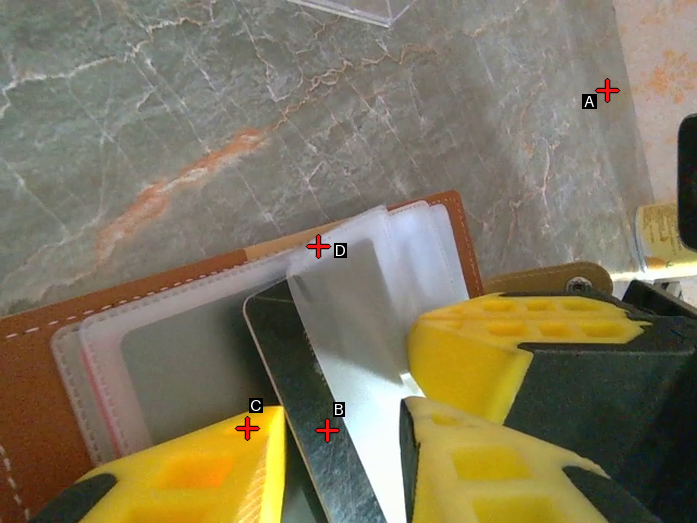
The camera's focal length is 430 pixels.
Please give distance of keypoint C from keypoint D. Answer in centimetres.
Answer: Roughly 5.0 centimeters in a straight line.
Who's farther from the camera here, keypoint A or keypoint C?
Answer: That would be keypoint A.
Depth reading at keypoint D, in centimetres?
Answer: It's 11.3 centimeters away.
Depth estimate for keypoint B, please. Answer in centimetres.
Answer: 10.5 centimeters, roughly.
